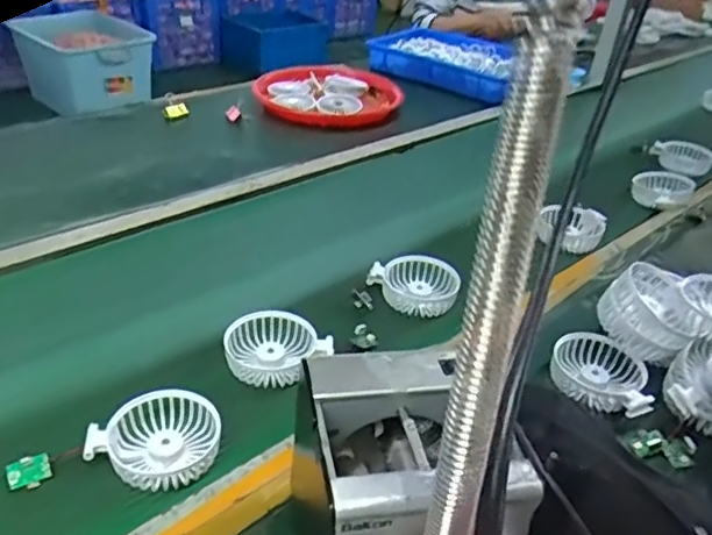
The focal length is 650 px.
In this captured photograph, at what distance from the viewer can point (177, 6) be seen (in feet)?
8.423

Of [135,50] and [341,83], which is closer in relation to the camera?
[341,83]

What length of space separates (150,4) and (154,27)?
90mm

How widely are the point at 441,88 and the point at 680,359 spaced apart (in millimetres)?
784

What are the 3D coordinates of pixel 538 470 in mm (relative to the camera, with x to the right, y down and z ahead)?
(105, 117, 374)

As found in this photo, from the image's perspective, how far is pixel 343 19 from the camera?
2783mm

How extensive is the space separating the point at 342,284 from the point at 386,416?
310 millimetres

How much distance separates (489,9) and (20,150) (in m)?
0.971

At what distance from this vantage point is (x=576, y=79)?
137.8 centimetres

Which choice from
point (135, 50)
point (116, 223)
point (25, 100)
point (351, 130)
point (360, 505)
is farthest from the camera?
point (25, 100)

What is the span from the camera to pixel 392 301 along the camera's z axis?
0.728 m

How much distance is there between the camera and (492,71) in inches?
46.46

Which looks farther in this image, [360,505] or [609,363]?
[609,363]

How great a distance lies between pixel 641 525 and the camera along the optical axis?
0.451 m

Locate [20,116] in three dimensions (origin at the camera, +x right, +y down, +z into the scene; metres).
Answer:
(-1.326, -0.595, 2.573)

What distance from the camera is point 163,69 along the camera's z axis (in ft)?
8.899

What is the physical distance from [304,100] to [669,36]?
0.756 meters

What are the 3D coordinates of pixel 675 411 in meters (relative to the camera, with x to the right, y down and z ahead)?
(0.305, 0.137, 0.621)

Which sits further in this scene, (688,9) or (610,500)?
(688,9)

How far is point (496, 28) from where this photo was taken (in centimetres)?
138.9

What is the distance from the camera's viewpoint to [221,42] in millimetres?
2763

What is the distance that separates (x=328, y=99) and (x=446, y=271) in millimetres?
526

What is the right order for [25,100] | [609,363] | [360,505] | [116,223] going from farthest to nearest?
[25,100] > [116,223] > [609,363] > [360,505]
